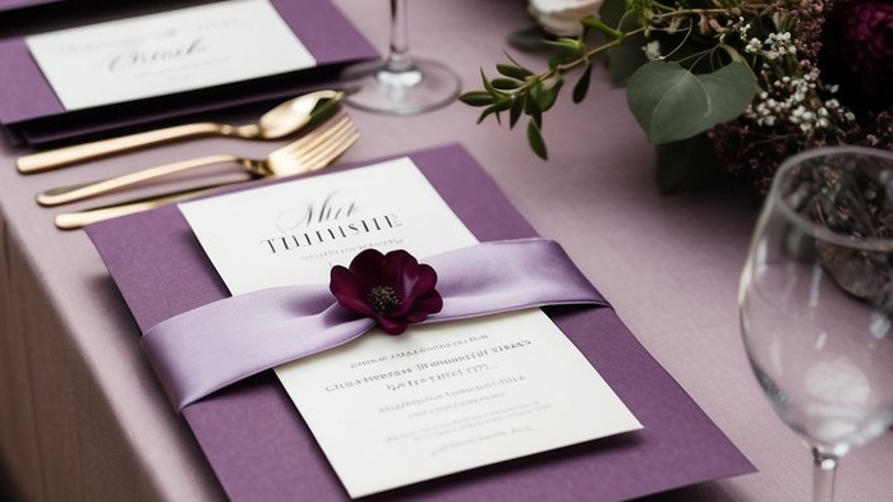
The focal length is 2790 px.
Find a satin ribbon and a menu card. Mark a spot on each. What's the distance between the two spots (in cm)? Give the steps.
Satin ribbon: pixel (330, 326), depth ≈ 133.5 cm
Menu card: pixel (419, 365), depth ≈ 131.4 cm
Difference in the image plane ≈ 4.6 cm
Depth difference = 133.5 - 131.4 = 2.1 cm
Total distance = √(difference in the image plane² + depth difference²) = √(4.6² + 2.1²) = 5.1 cm
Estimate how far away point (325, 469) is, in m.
1.256
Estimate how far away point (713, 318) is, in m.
1.407
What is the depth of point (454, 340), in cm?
133.3
